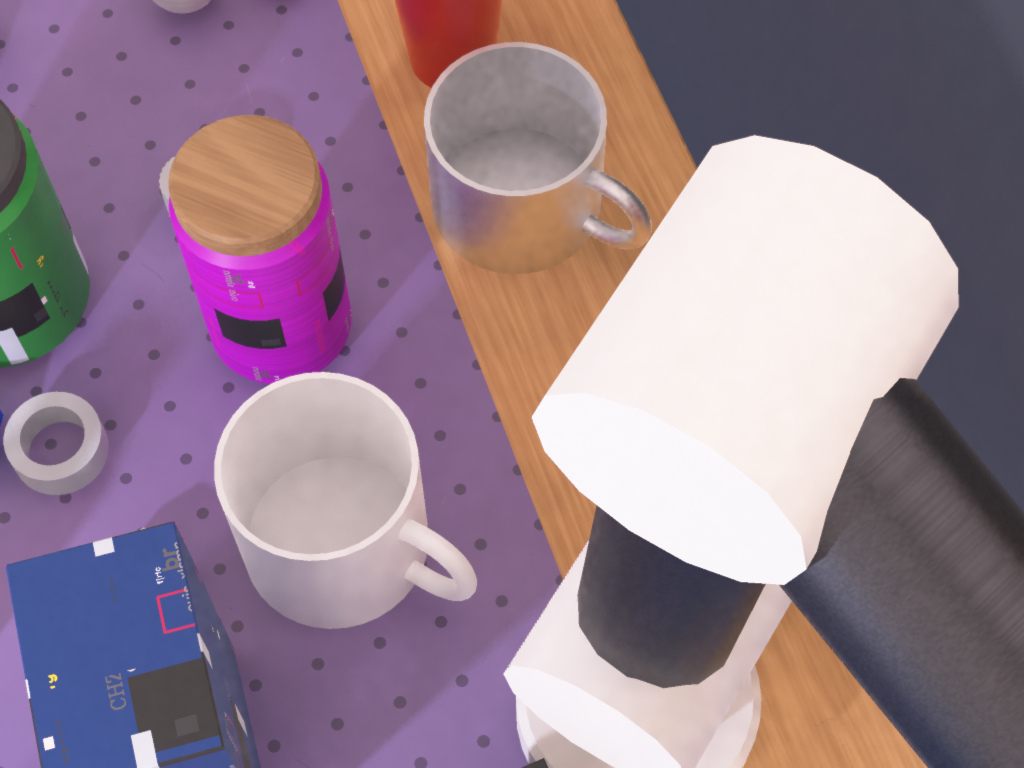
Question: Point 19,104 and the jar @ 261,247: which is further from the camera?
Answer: Point 19,104

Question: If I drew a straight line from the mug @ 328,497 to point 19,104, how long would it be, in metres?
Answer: About 0.296m

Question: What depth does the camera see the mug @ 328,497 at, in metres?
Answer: About 0.924m

